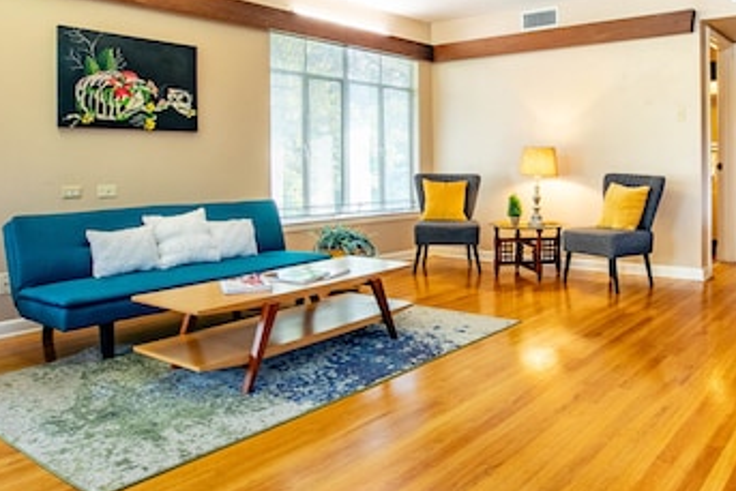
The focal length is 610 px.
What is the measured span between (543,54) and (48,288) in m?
4.78

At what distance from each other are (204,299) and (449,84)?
179 inches

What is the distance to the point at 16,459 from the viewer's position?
2.58 metres

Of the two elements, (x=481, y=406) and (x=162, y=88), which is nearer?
(x=481, y=406)

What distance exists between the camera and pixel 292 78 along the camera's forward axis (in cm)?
572

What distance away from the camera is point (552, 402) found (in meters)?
2.75

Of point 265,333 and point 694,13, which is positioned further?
point 694,13

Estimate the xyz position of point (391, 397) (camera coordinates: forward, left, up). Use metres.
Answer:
(2.94, -0.13, -0.69)

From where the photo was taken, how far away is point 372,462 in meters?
2.34

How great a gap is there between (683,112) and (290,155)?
12.0 ft

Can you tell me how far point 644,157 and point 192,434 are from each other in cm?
456

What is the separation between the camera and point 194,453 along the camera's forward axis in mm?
2519

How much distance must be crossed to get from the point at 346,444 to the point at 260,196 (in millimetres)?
3356

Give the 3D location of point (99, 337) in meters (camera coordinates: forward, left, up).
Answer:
(3.94, 1.51, -0.50)

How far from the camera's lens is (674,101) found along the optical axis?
16.8 feet

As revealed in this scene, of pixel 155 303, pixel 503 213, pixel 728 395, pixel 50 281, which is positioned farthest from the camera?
pixel 503 213

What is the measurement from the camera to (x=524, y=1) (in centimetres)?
581

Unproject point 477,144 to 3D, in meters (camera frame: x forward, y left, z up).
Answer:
(6.71, -1.26, 1.15)

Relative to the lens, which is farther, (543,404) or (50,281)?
(50,281)

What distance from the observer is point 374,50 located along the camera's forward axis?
628 cm

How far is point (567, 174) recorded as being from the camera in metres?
6.00

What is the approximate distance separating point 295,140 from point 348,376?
10.1 feet

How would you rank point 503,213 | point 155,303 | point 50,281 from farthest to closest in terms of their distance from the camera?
point 503,213
point 50,281
point 155,303
